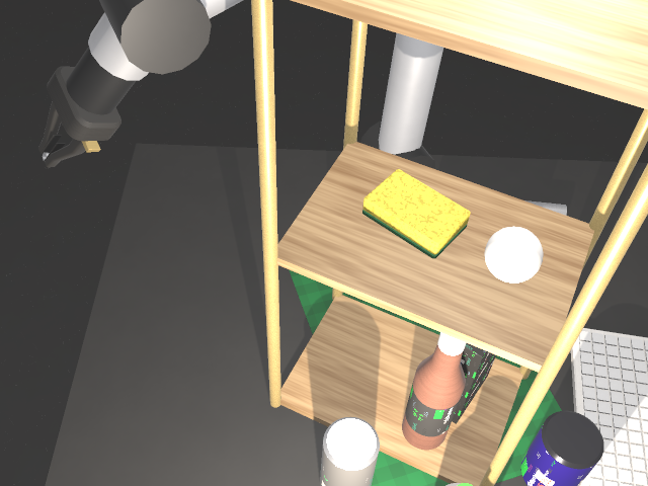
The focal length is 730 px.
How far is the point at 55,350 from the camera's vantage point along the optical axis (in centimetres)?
205.2

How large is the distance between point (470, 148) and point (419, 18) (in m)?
2.220

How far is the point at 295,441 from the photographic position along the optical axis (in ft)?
3.185

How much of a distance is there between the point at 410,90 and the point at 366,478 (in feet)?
1.710

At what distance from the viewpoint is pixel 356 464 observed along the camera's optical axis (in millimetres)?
826

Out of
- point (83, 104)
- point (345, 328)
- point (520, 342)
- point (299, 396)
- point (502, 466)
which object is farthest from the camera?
point (345, 328)

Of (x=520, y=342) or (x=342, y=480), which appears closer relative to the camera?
(x=520, y=342)

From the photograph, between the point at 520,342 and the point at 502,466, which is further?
the point at 502,466

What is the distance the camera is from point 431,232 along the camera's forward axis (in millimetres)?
748

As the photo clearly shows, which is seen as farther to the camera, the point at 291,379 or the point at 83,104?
the point at 291,379

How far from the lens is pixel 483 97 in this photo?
2833 mm

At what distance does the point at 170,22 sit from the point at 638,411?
79.2 cm

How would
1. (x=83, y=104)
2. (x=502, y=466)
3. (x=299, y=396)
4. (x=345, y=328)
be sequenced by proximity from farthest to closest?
1. (x=345, y=328)
2. (x=299, y=396)
3. (x=502, y=466)
4. (x=83, y=104)

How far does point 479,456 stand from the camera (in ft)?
3.127

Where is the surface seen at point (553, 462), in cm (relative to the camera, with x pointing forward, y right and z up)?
(86.1, 27.1, -25.9)

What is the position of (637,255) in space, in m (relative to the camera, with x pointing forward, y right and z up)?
(1.198, 0.516, -0.021)

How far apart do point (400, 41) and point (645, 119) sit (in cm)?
39.4

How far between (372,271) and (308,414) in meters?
0.323

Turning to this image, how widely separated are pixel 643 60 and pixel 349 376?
65.7 cm

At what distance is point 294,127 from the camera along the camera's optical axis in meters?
2.686

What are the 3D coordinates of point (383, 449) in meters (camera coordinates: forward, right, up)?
(0.957, 0.078, -0.271)

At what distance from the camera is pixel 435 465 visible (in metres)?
0.943

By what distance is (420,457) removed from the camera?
0.949 m
